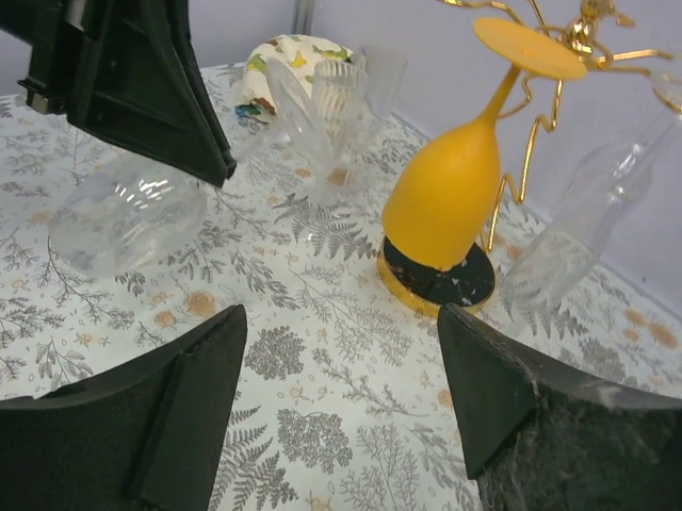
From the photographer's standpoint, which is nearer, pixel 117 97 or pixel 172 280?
pixel 117 97

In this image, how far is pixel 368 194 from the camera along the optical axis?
0.623 metres

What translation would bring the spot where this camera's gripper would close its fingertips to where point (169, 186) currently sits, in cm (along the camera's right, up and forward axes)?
(-10.4, 6.3, 10.0)

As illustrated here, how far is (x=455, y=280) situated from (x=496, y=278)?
0.277 feet

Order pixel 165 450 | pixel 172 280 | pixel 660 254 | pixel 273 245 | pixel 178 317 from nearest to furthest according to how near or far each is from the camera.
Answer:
1. pixel 165 450
2. pixel 178 317
3. pixel 172 280
4. pixel 273 245
5. pixel 660 254

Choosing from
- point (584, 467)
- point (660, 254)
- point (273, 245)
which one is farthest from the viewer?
point (660, 254)

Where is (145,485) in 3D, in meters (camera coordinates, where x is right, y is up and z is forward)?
(-0.037, -0.042, 0.076)

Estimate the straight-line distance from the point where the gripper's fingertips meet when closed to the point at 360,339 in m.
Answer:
0.308

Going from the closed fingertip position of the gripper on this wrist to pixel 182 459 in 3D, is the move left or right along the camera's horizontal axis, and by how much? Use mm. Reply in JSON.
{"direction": "left", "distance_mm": 35}

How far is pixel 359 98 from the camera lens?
433mm

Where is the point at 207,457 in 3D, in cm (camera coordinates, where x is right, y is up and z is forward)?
(-3.6, -5.2, 10.8)

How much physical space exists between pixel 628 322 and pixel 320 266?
430 millimetres

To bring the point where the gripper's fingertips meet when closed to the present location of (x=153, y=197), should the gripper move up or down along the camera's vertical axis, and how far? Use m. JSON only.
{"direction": "up", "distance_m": 0.057}

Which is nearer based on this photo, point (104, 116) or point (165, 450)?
point (165, 450)

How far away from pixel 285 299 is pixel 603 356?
39.9 cm

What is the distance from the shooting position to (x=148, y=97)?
0.225 m

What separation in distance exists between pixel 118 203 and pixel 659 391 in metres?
0.602

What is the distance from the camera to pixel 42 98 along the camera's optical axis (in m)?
0.202

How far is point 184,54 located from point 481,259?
17.04 inches

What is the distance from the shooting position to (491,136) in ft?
0.959

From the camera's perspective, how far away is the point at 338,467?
1.172 feet

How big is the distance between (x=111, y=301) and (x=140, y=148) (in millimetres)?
238

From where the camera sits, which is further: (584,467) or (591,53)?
(591,53)

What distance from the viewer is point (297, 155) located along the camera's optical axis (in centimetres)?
64.8

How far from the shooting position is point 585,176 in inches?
15.56

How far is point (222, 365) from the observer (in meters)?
0.121

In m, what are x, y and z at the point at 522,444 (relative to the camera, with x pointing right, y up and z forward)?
(0.035, -0.036, 0.081)
